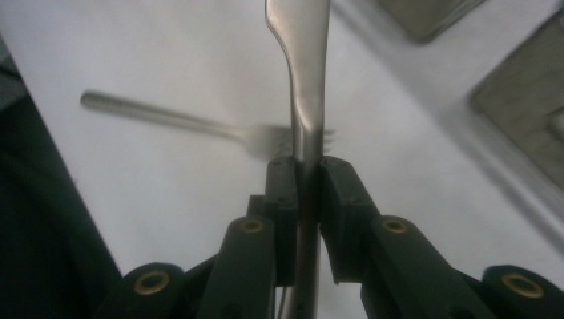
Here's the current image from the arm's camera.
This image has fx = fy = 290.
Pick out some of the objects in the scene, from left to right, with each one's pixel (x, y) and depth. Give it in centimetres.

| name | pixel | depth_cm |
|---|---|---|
| silver metal fork | [265, 142] | 18.8 |
| gray rectangular tray | [523, 96] | 13.7 |

